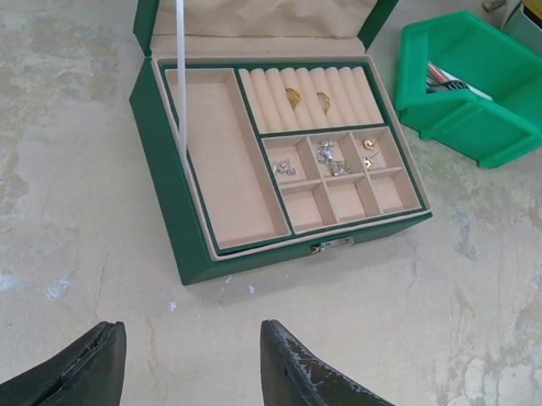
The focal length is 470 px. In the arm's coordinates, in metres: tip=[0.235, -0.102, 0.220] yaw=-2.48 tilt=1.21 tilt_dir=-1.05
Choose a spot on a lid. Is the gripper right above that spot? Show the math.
Lid: pixel (233, 10)
Going straight down, the gripper lands at: (96, 381)
Error right in the picture: about 0.068 m
Error up in the picture: about 0.278 m
Picture right, in the arm's axes = (cos(yaw), sin(yaw)) = (cos(-2.48), sin(-2.48)) = (-0.789, -0.614)
Picture up, in the arm's axes = (-sin(yaw), cos(yaw)) = (0.614, -0.789)
Move = error right * picture right + error up * picture up = 0.068 * (-0.789, -0.614) + 0.278 * (0.614, -0.789) = (0.117, -0.261) m
Goal = tip + move = (0.235, -0.102) + (0.117, -0.261) = (0.352, -0.363) m
Length of the move = sqrt(0.117^2 + (-0.261)^2) = 0.286 m
Lined up (within 0.02 m)? 0.286 >= 0.02, so no
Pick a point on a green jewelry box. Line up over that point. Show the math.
Green jewelry box: pixel (295, 183)
Going straight down, the gripper lands at: (96, 381)
Error right in the picture: about 0.135 m
Error up in the picture: about 0.154 m
Picture right, in the arm's axes = (cos(yaw), sin(yaw)) = (cos(-2.48), sin(-2.48)) = (-0.789, -0.614)
Picture up, in the arm's axes = (-sin(yaw), cos(yaw)) = (0.614, -0.789)
Move = error right * picture right + error up * picture up = 0.135 * (-0.789, -0.614) + 0.154 * (0.614, -0.789) = (-0.012, -0.204) m
Goal = tip + move = (0.235, -0.102) + (-0.012, -0.204) = (0.223, -0.306) m
Length of the move = sqrt((-0.012)^2 + (-0.204)^2) = 0.204 m
Lined up already (within 0.02 m)? 0.204 >= 0.02, so no
